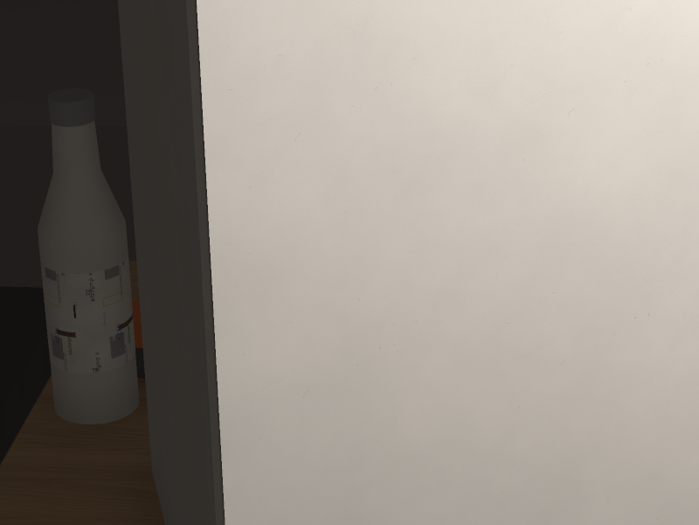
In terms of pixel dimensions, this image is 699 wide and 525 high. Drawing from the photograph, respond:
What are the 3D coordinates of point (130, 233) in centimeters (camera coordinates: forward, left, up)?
(397.2, 49.2, 6.6)

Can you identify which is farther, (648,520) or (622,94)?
(648,520)

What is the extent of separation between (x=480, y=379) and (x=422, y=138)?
12.4 cm

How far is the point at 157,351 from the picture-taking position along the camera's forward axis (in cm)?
103.6

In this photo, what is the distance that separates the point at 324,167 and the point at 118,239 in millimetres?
460

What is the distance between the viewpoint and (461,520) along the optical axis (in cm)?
85.0

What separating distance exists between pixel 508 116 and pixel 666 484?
0.215 m

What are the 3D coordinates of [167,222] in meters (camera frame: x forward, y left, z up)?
(0.901, 0.093, 0.020)

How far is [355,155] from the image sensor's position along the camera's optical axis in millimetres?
765

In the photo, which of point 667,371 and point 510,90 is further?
point 667,371

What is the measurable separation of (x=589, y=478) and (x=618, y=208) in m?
0.140

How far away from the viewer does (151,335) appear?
1066 millimetres

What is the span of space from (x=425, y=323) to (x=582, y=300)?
0.075 metres

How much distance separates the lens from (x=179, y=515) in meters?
1.010

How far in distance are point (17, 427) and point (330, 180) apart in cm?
205.2

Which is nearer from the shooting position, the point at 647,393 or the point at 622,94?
the point at 622,94

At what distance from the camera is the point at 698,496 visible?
2.876ft

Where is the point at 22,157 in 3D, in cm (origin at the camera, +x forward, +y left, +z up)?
(445.1, 82.4, 26.5)

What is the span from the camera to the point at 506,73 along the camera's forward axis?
766 mm

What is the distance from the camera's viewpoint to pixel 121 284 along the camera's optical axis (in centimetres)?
121.2

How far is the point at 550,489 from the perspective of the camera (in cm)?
85.5
